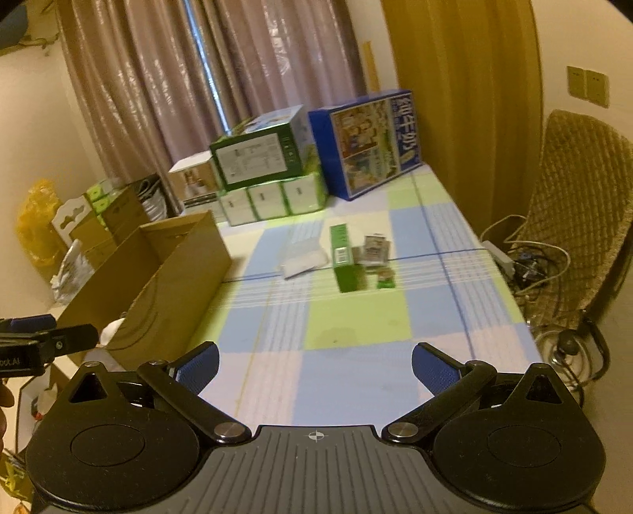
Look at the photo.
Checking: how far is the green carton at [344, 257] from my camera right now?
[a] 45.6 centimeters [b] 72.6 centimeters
a
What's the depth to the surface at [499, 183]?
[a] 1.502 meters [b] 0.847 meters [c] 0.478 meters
b
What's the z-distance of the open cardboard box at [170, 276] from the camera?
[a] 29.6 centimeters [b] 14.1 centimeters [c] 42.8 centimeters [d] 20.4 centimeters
c
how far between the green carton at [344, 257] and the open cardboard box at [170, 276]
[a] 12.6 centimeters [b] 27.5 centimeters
b
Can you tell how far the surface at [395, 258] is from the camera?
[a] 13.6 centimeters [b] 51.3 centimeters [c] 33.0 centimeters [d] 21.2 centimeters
b
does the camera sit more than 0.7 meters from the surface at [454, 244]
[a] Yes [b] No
b
